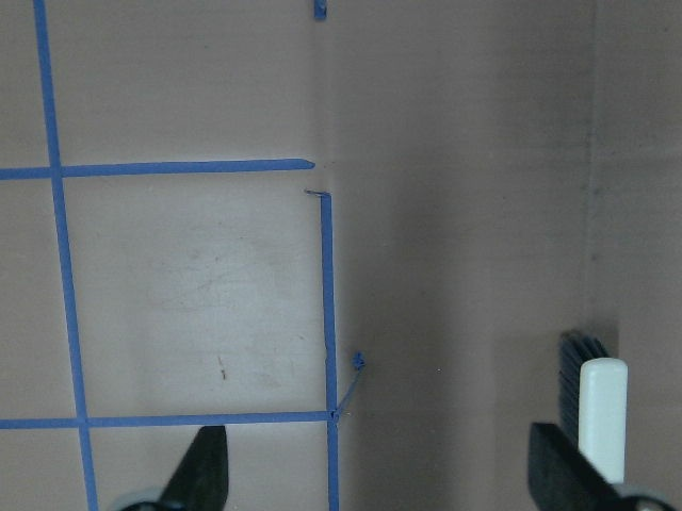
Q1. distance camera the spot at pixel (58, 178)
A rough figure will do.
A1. 45 cm

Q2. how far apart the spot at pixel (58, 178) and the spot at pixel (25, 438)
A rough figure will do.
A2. 26 cm

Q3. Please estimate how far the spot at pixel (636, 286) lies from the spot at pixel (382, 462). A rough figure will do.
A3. 29 cm

